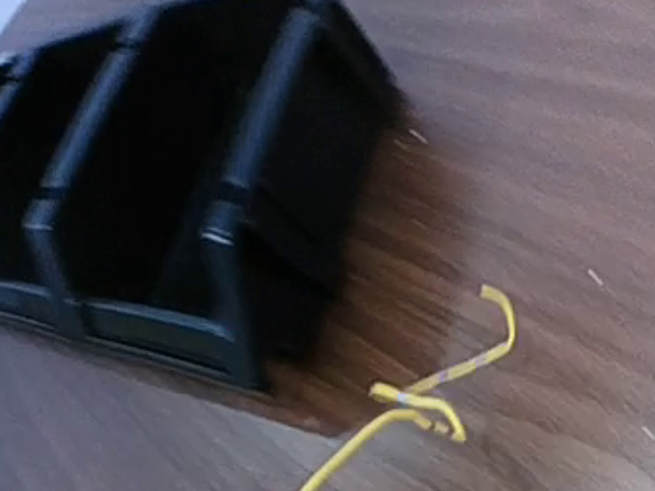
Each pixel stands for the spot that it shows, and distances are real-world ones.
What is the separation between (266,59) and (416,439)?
0.211 m

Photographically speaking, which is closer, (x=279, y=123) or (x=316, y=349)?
(x=279, y=123)

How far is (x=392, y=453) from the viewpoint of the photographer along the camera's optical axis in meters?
0.236

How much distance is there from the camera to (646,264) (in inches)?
8.81

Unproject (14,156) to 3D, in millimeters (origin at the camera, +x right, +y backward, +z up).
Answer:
(-197, -386, 60)

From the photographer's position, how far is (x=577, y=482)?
0.199 metres

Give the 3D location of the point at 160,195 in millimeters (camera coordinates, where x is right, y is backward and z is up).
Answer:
(-87, -339, 27)

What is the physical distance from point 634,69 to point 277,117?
0.158m

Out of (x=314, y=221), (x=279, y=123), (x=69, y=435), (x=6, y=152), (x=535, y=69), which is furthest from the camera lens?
(x=6, y=152)

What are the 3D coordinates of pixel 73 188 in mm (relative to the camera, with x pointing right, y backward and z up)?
(-117, -291, 28)

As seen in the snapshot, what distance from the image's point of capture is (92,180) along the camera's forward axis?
0.984ft

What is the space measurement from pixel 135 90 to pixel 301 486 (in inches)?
8.08

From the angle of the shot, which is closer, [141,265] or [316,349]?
[316,349]

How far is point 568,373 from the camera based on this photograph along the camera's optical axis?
21.9cm

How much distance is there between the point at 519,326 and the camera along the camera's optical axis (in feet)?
0.777

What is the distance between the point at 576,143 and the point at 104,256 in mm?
222

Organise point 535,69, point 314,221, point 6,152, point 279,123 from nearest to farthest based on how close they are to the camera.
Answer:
point 279,123, point 314,221, point 535,69, point 6,152

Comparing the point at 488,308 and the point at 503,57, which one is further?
the point at 503,57

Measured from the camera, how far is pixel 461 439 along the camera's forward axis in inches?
8.92

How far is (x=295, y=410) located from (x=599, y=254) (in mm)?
136

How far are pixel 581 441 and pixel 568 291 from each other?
56mm

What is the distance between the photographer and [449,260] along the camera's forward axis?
0.265 metres

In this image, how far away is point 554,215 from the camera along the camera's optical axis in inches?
9.89
